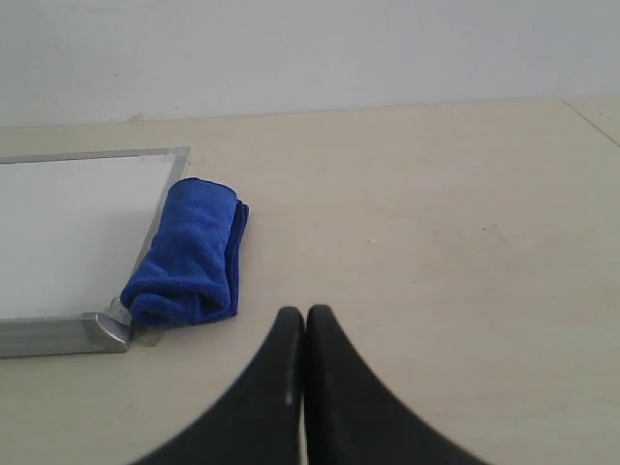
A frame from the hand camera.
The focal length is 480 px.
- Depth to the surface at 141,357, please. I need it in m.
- 0.332 m
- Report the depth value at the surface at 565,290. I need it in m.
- 0.358 m
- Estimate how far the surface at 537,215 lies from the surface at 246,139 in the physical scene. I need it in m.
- 0.341 m
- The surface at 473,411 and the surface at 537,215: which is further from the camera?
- the surface at 537,215
